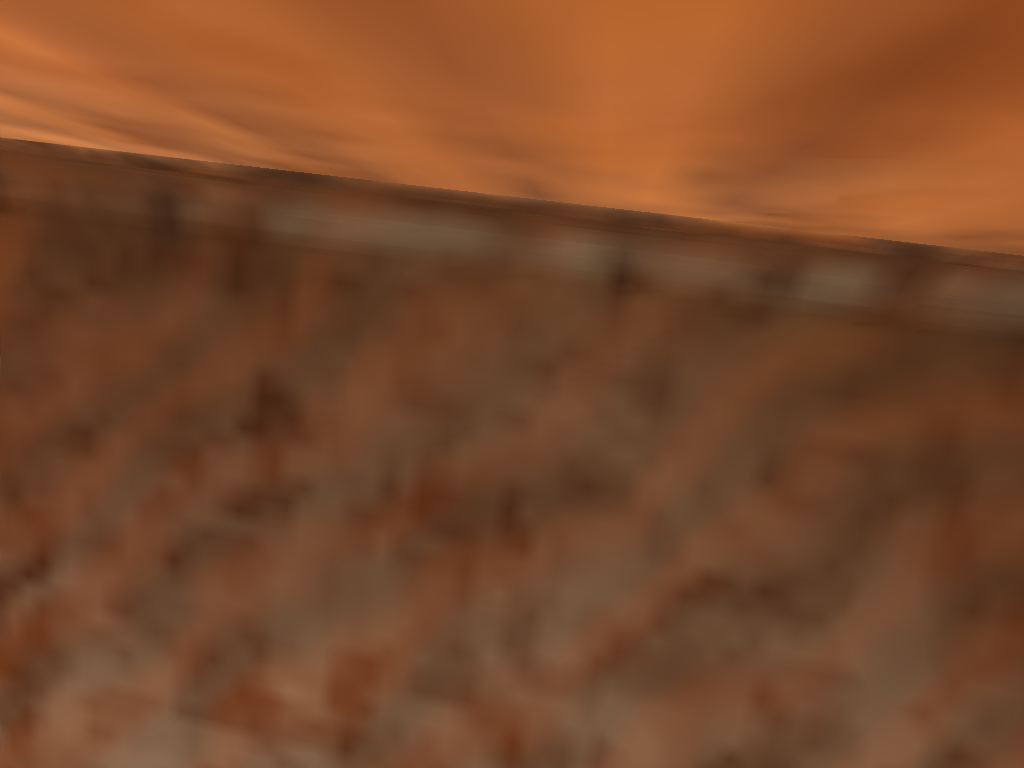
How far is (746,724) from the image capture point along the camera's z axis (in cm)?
18.9

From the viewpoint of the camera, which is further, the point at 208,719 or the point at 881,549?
the point at 208,719

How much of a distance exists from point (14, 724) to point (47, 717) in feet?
0.049

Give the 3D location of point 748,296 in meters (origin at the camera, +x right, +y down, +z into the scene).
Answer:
(0.065, -0.024, 0.171)

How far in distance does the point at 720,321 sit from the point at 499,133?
103mm

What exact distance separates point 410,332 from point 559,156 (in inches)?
3.77

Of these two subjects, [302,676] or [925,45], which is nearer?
[925,45]

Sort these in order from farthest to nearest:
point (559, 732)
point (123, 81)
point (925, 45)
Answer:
point (559, 732) → point (123, 81) → point (925, 45)

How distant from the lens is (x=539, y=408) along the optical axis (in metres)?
0.185

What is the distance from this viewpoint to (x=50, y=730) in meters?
0.229

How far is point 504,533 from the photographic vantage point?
0.192 m

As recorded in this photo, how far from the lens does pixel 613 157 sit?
0.098 m

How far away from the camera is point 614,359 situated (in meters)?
0.180

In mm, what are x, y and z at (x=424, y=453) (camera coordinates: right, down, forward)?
(-27, 21, 193)

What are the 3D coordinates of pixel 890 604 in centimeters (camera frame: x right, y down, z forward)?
(10.8, 6.3, 17.8)

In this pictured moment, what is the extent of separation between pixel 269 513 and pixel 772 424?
158mm

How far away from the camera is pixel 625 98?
6.9 centimetres

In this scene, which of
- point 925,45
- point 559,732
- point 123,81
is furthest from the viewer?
point 559,732

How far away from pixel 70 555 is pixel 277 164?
16.0 centimetres

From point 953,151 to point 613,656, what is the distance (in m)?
0.165

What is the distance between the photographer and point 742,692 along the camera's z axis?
188 mm

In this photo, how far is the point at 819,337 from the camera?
6.73 inches

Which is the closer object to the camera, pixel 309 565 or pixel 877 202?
pixel 877 202
